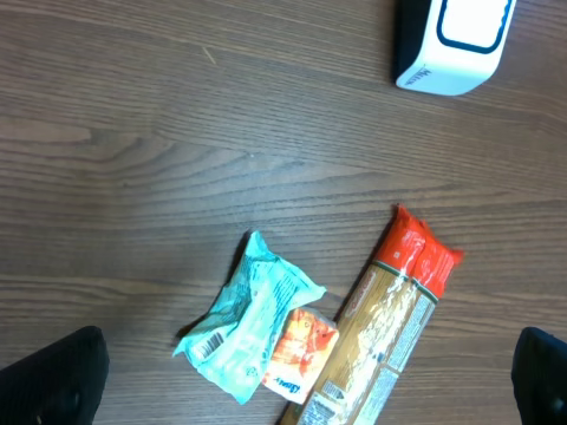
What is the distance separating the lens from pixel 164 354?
0.341 meters

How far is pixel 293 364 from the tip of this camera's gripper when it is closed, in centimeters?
26.6

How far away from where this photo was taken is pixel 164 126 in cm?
34.0

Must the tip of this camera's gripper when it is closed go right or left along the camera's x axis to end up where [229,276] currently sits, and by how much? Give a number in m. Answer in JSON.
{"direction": "left", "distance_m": 0.053}

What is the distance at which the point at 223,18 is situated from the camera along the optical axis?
353 millimetres

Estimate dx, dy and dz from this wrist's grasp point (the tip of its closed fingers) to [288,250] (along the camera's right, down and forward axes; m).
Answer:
(0.001, 0.003, 0.274)

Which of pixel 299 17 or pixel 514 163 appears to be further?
pixel 514 163

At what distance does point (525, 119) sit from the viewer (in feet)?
1.460

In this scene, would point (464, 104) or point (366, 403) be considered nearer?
point (366, 403)

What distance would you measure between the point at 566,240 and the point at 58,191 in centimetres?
56.2

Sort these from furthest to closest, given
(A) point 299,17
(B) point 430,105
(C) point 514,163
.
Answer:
(C) point 514,163, (B) point 430,105, (A) point 299,17

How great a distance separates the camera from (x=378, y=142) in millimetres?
394

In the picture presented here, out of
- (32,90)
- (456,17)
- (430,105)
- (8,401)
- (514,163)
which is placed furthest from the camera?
(514,163)

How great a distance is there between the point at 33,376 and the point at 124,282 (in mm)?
274

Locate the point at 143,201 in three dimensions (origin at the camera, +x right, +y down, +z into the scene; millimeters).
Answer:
(-120, -10, 336)

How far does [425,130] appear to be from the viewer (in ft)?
1.340

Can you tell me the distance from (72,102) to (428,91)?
339mm

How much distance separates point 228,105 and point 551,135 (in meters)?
0.395

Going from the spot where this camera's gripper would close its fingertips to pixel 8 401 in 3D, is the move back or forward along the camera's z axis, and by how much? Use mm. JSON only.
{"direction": "back", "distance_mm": 27}

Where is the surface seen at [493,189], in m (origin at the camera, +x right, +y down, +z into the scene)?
(0.244, -0.027, 0.433)

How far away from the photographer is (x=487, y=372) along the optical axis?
43.2 centimetres

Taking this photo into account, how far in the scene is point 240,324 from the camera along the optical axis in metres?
0.326

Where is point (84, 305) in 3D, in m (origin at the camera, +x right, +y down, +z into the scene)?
(-0.164, 0.077, 0.325)

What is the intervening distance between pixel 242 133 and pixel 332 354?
22.2 centimetres

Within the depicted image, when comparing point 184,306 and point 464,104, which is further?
point 464,104

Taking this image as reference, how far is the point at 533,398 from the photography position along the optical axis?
0.258 feet

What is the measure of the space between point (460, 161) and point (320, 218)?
17.9cm
